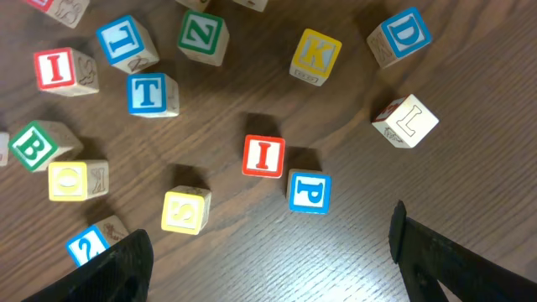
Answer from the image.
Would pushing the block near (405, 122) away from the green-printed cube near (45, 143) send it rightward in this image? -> Yes
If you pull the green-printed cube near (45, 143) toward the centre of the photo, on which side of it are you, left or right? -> Right
